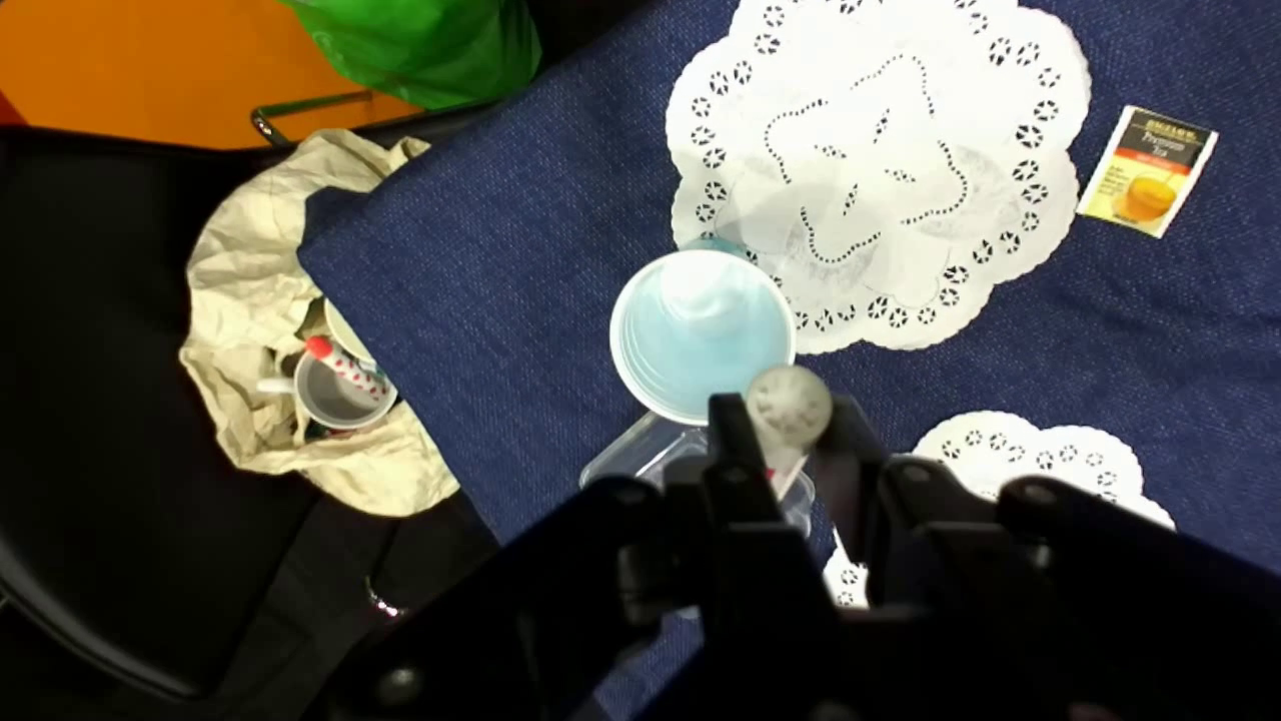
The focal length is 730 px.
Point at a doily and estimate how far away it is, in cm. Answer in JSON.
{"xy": [874, 116], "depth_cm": 44.2}
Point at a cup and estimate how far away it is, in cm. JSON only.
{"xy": [701, 323], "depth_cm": 41.8}
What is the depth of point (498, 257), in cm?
49.7
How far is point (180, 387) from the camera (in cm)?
66.6
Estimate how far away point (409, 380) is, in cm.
53.5
